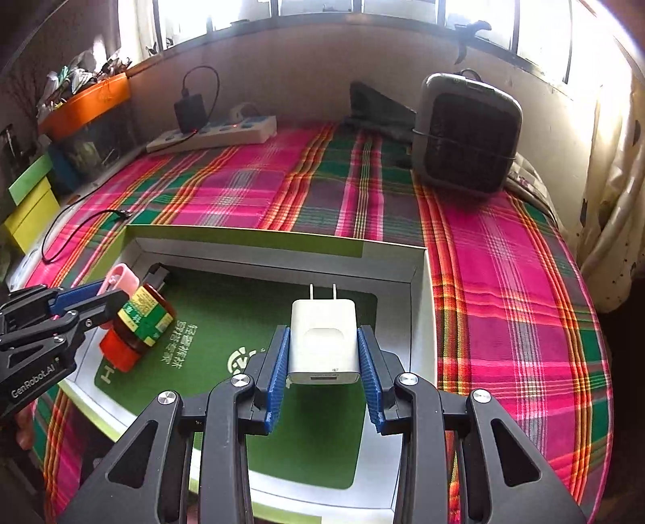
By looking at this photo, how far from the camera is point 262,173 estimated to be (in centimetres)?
26.8

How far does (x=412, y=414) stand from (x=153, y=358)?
155 mm

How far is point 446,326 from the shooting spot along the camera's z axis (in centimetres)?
14.5

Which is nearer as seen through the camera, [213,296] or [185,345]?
[185,345]

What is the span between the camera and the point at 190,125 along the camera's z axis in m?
0.338

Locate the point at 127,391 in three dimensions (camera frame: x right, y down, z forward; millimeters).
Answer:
(-129, 80, 113)

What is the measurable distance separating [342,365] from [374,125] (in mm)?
380

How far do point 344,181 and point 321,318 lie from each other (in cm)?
18.1

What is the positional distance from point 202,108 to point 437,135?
388 mm

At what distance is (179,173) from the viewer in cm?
29.2

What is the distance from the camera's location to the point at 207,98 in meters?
0.368

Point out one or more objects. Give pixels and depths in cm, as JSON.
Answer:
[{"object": "white plug charger", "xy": [324, 340], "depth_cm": 11.2}, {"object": "clip", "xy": [121, 278], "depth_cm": 12.9}, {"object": "grey heater", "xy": [465, 133], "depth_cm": 18.8}, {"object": "bottle", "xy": [139, 322], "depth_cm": 11.7}]

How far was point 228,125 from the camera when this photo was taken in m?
0.342

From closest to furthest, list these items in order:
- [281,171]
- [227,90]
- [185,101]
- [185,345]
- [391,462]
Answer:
[391,462], [185,345], [281,171], [185,101], [227,90]

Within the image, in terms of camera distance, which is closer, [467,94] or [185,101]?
[467,94]

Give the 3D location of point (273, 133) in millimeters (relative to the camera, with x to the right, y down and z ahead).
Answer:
(-77, -226, 358)

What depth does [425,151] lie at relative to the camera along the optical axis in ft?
0.724

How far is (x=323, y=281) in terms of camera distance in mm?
163
